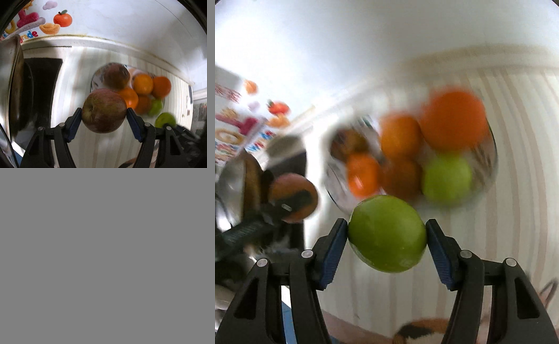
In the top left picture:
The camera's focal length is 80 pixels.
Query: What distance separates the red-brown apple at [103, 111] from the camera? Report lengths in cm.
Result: The red-brown apple at [103, 111] sits about 7.7 centimetres away.
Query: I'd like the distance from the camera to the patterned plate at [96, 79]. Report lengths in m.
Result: I'd estimate 0.211 metres.
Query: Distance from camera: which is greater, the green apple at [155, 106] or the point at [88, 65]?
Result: The point at [88, 65] is further away.
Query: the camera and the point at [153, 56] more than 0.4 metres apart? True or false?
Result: False.
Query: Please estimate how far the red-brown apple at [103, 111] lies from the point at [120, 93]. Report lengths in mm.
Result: Roughly 116 millimetres.
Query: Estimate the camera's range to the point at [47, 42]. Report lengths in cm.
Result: I'd estimate 20.9 centimetres.
